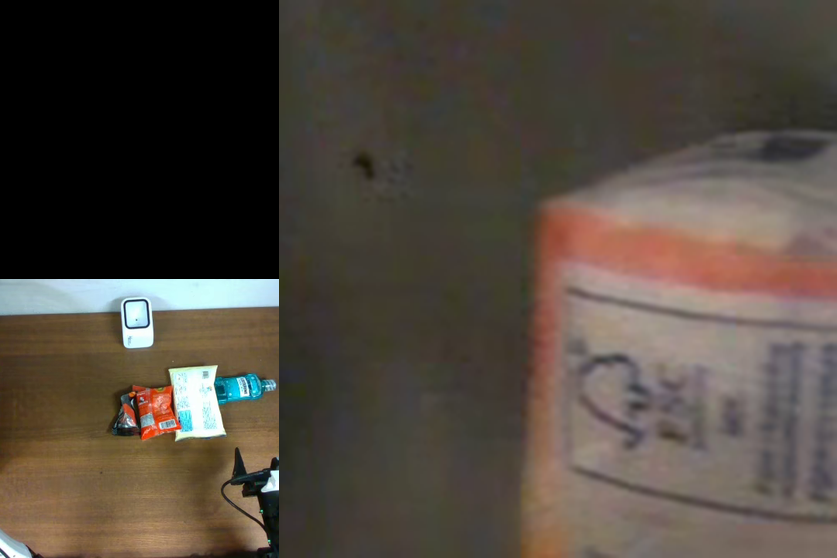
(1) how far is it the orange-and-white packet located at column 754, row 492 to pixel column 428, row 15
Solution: 6.9 centimetres
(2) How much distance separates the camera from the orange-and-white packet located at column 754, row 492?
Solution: 6.7 centimetres
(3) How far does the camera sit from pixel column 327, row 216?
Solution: 12.6 centimetres
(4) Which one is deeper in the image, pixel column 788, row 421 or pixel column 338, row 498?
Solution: pixel column 338, row 498
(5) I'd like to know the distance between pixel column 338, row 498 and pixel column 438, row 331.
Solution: 2.3 centimetres
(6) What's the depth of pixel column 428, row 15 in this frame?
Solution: 11.8 centimetres
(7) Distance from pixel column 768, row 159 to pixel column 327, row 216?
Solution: 5.8 centimetres
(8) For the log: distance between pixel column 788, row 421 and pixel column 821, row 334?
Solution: 0.6 centimetres
